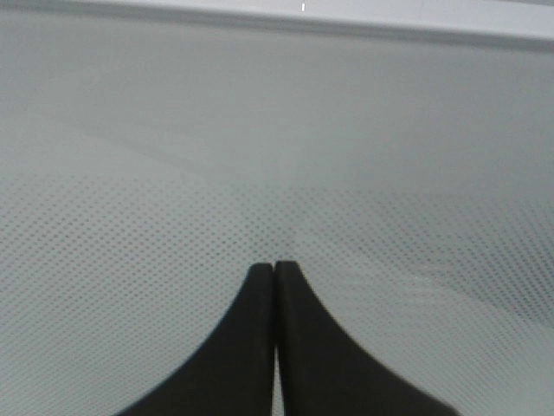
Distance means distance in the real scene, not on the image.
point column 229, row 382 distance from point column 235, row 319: 0.02 m.
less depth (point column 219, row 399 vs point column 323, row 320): Point column 219, row 399.
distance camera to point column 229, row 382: 0.07 m.
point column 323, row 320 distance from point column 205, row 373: 0.03 m.
